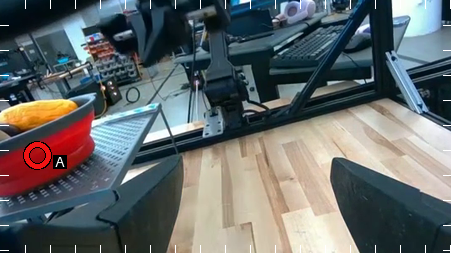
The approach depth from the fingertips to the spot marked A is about 18.7 centimetres.
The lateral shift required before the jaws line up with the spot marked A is 24.1 centimetres to the left.
